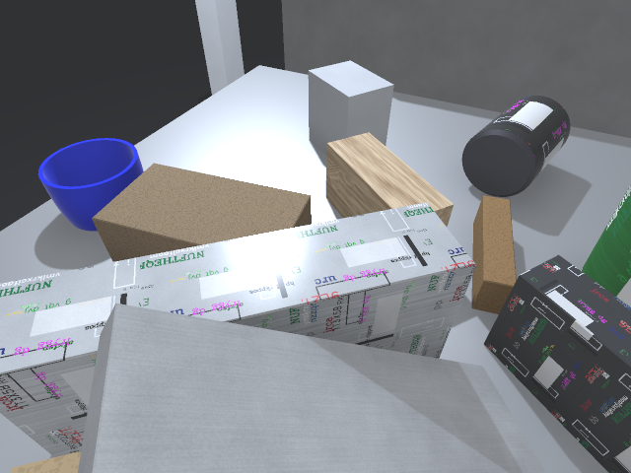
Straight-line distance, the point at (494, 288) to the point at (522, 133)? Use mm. 172 mm
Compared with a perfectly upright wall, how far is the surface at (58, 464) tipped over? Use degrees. 90 degrees
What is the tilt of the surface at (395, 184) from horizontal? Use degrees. 0 degrees
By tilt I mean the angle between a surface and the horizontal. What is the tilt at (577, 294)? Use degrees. 0 degrees
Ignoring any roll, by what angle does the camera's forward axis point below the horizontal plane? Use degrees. 43 degrees
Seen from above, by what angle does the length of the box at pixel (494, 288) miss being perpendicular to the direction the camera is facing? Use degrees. 73 degrees
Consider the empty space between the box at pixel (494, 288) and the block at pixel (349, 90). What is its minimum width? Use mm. 141 mm
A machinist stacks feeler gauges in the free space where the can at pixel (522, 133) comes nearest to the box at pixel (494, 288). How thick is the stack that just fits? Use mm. 40 mm
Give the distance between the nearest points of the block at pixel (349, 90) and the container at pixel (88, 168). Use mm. 202 mm
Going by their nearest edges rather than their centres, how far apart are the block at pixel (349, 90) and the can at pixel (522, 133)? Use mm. 88 mm
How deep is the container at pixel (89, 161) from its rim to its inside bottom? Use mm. 50 mm
